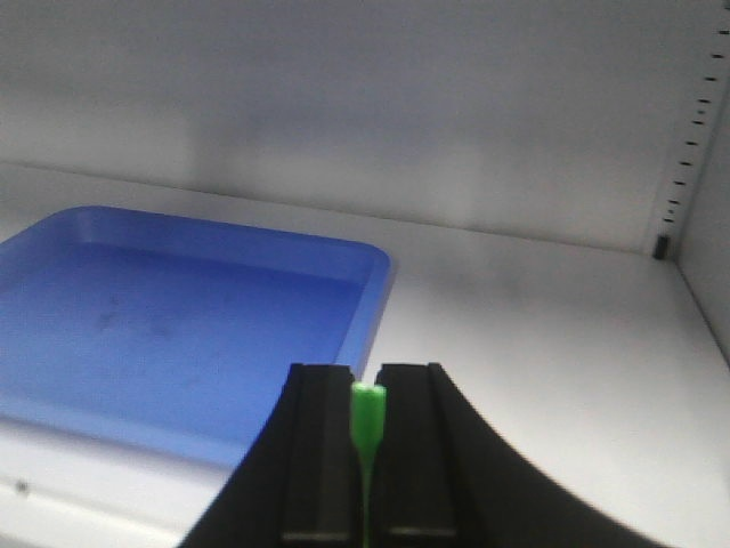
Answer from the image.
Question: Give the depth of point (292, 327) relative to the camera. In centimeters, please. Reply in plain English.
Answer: Measured from the camera, point (292, 327) is 43.6 cm away.

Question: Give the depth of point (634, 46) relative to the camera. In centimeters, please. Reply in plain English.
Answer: Measured from the camera, point (634, 46) is 51.3 cm away.

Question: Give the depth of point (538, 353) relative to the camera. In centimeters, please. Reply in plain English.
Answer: Measured from the camera, point (538, 353) is 43.2 cm away.

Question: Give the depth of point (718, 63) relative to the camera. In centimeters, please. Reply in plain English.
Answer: Measured from the camera, point (718, 63) is 50.3 cm away.

